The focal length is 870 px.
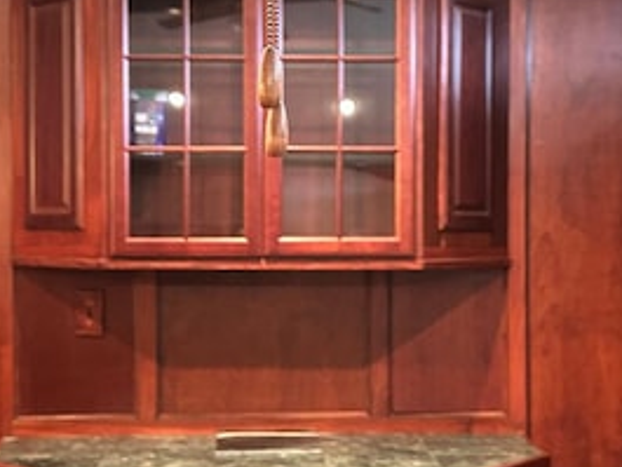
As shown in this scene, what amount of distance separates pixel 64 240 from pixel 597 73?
1.71 m

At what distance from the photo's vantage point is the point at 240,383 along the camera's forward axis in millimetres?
2744

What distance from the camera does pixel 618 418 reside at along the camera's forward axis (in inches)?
109

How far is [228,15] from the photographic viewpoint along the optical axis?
2.50 meters

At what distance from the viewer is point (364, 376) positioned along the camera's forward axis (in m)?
2.75

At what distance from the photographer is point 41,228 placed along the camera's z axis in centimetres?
255

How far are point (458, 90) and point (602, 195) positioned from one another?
61 cm

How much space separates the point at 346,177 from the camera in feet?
8.17

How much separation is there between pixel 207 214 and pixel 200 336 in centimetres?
47

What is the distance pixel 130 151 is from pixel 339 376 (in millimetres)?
957

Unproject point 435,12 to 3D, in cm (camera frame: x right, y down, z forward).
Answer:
(35, -63, 250)

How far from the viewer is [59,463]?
239 centimetres

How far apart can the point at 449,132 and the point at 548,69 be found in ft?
1.57

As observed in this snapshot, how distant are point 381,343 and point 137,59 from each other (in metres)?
1.14

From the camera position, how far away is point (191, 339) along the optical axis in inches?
108

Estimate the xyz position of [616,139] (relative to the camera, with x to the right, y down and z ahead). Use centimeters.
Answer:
(96, -30, 276)

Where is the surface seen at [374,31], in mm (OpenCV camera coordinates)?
(180, -576, 2496)

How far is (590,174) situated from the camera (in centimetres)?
275
